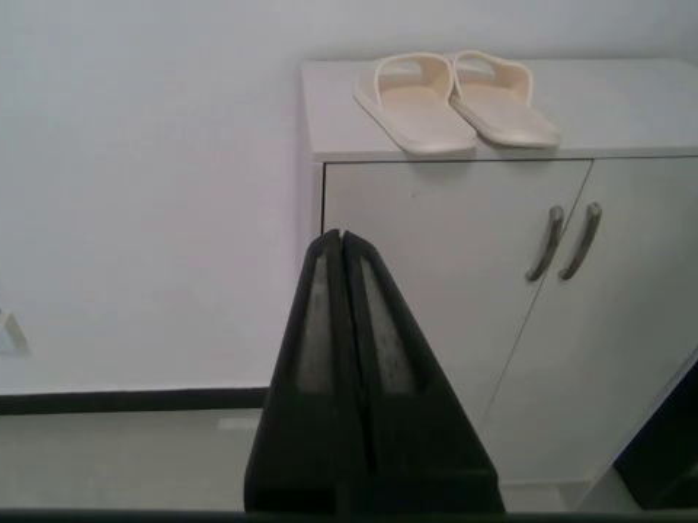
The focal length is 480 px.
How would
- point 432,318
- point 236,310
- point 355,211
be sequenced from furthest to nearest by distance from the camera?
point 236,310 → point 432,318 → point 355,211

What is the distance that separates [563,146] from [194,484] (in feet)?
2.91

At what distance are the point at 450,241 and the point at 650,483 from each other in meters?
0.84

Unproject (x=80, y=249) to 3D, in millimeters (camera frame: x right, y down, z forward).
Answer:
(-450, -21, 745)

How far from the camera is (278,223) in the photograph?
773 mm

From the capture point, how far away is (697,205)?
52.2 centimetres

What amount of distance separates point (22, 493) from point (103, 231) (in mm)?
583

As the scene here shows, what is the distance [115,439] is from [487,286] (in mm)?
846

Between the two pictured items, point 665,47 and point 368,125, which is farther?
point 665,47

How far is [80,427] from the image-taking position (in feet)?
3.14

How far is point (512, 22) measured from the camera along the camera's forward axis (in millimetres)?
666

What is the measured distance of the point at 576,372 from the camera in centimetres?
67.2

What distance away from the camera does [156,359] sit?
92.2 centimetres

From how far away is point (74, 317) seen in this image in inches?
32.54

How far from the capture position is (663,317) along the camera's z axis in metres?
0.62

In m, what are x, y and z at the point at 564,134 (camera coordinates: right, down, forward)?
(0.206, -0.122, 0.475)

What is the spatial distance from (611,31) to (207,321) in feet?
2.61

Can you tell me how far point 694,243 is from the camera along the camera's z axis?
0.55 metres

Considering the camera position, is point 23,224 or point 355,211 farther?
point 23,224

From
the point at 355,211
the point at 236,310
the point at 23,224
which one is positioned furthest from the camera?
the point at 236,310

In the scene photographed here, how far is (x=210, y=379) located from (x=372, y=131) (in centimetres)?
73.0

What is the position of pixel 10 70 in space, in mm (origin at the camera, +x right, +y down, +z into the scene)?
(-446, -253, 577)
